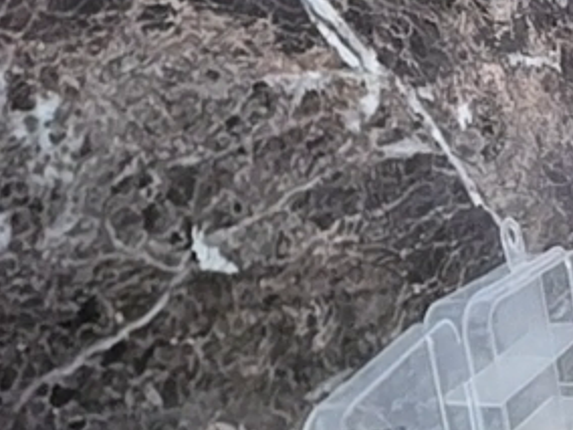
Please tell me the depth of point [527, 396] as seen from the camera. A rough figure will do.
Answer:
20 cm from the camera.
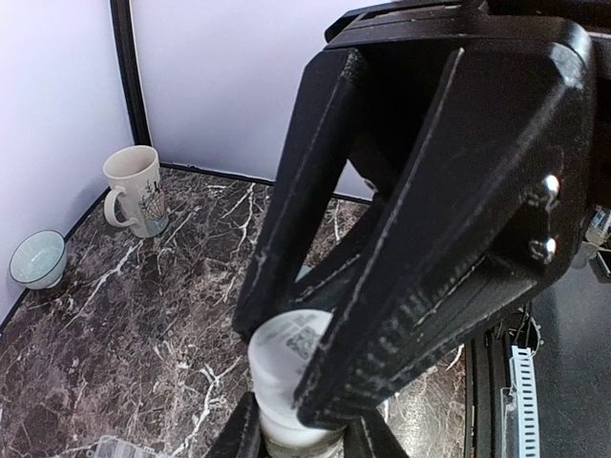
Please tell me the depth of point [277, 322] as seen from the camera. A rough figure will do.
Answer:
8 cm from the camera.
